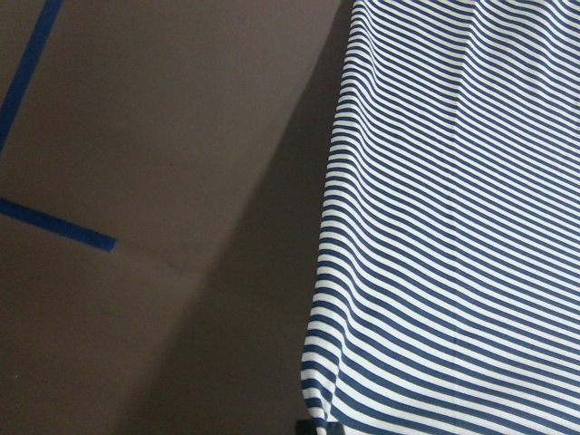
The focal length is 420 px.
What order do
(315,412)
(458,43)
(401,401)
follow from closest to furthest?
(315,412) → (401,401) → (458,43)

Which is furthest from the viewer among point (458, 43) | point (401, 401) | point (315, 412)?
point (458, 43)

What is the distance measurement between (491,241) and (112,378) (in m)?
0.27

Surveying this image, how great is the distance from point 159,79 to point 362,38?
141 millimetres

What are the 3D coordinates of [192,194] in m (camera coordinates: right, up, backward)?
(-0.066, 0.017, -0.282)

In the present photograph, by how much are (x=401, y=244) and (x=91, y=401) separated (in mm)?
226

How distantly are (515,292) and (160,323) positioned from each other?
0.773 ft

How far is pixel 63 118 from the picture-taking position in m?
0.27

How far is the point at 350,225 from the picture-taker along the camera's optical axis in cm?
24.3

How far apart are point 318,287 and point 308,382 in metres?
0.05

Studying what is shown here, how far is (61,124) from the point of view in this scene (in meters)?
0.27

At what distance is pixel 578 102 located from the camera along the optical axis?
0.32 m

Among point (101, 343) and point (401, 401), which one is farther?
point (101, 343)

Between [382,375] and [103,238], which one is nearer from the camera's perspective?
[382,375]

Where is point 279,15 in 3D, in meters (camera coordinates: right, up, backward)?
(-0.007, 0.139, -0.287)

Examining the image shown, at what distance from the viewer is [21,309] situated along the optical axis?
0.27m

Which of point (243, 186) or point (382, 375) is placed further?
point (243, 186)

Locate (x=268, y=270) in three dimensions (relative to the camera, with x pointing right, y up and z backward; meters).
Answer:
(-0.015, -0.034, -0.287)

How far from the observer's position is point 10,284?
0.27m

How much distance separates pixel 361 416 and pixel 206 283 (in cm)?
12.7

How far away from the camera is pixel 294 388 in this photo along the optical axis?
288 millimetres

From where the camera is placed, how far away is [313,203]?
0.952 feet

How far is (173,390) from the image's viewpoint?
0.917 feet
